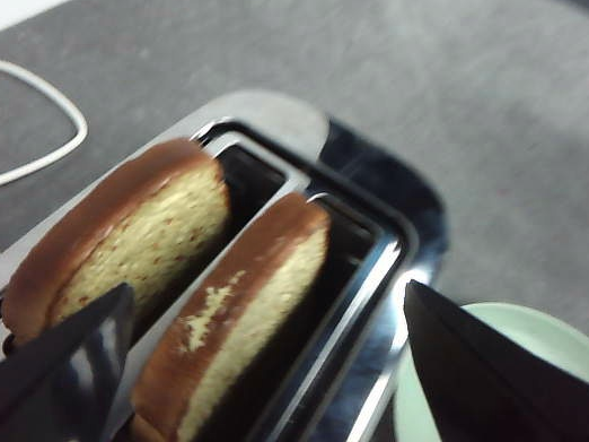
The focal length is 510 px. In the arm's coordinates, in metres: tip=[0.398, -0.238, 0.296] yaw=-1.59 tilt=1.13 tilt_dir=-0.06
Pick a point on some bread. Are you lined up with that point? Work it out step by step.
Bread: pixel (235, 312)
Going straight down, the gripper lands at: (255, 422)
Offset right in the image: about -0.008 m
Offset up in the image: about 0.020 m
Image right, in the arm's axes = (cos(yaw), sin(yaw)) = (cos(-1.59), sin(-1.59)) = (-0.019, -1.000)
Image up, in the arm's axes = (-sin(yaw), cos(yaw)) = (1.000, -0.019)
Move = offset right * image right + offset up * image up = -0.008 * (-0.019, -1.000) + 0.020 * (1.000, -0.019) = (0.020, 0.008) m
Goal = tip + move = (0.398, -0.238) + (0.020, 0.008) = (0.418, -0.230) m
Length of the move = sqrt(0.020^2 + 0.008^2) = 0.022 m
Lined up (within 0.02 m)? 0.022 >= 0.02, so no
